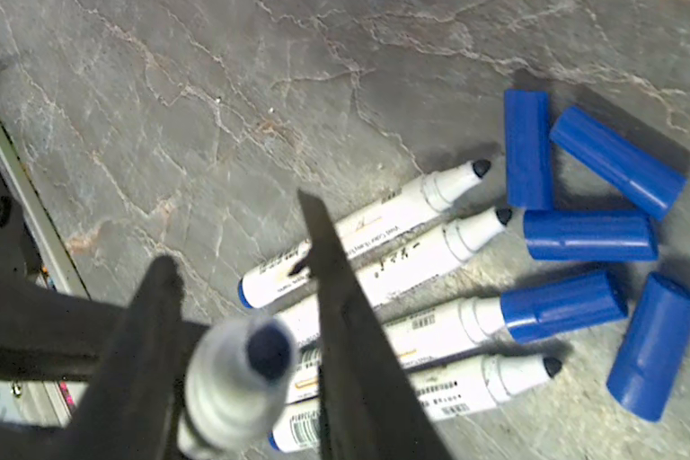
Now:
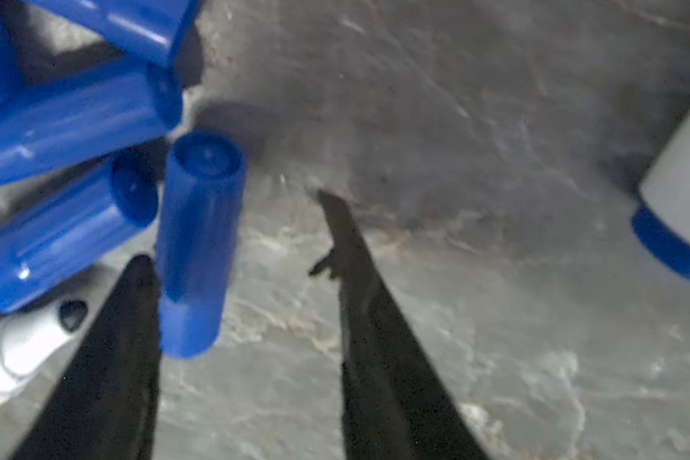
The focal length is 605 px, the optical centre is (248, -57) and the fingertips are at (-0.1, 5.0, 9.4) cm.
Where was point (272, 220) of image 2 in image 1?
out of view
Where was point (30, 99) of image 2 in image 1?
[564, 213]
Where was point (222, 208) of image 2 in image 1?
[678, 334]
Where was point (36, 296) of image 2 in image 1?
[537, 341]
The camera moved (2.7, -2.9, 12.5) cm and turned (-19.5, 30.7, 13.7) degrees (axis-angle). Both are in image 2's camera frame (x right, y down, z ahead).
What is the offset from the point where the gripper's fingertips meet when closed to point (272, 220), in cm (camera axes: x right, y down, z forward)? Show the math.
In image 1: out of view, so can't triangulate
Depth by eye ~ 10.8 cm
Right of the camera ~ 0.4 cm
Down from the camera ~ 4.6 cm
Offset = (right, down, depth) - fingertips = (0.4, 4.6, 10.8) - (-0.1, 5.0, 9.4) = (0.5, -0.4, 1.4) cm
Between the fingers? maybe
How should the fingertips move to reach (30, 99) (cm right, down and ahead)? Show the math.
In image 1: (564, 213)
Lens distortion: small
Without the rotation = (564, 213) rotated by (19.5, -30.7, -13.7) degrees = (228, -60)
Disparity in x = 228 - 30 = 198 px
Pixels from centre = 228 - 248 = -20 px
Depth = (focal length * move right - pixels from centre * move ahead) / disparity = (605 * 2.7 - (-20) * 12.5) / 198 = (1633.5 - (-250)) / 198 = 1883.5 / 198 = 9.5 cm
Right of the camera = (x - centre x) * depth / focal length = (30 - 248) * 9.5 / 605 = -3.4 cm
Down from the camera = (y - centre y) * depth / focal length = (99 - (-57)) * 9.5 / 605 = 2.4 cm
Offset = (right, down, depth) - fingertips = (-3.4, 2.4, 9.5) - (-0.1, 5.0, 9.4) = (-3.3, -2.6, 0.1) cm
Between the fingers? no
